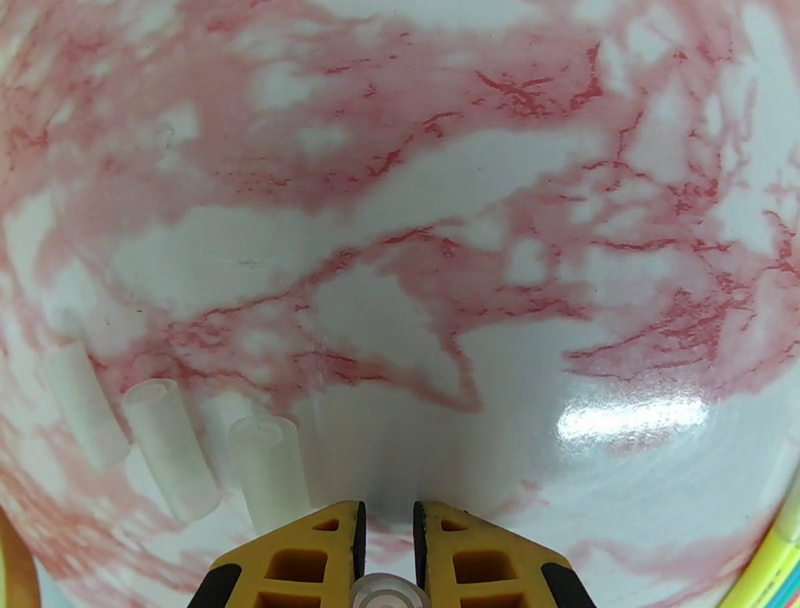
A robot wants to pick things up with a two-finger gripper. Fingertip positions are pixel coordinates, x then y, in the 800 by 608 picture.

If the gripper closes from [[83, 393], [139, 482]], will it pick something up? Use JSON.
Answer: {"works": false, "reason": "finger_hits_object"}

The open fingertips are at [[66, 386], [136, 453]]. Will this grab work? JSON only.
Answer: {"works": false, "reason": "finger_hits_object"}

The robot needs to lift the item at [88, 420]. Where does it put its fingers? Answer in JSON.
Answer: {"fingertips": [[46, 319], [140, 483]]}

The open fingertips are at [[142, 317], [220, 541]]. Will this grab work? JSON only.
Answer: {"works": true}

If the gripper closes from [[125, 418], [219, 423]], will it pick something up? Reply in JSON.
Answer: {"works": true}

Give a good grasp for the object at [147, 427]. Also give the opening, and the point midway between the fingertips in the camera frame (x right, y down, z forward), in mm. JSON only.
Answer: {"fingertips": [[132, 334], [223, 534]], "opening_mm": 64, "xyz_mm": [-55, 36, 94]}

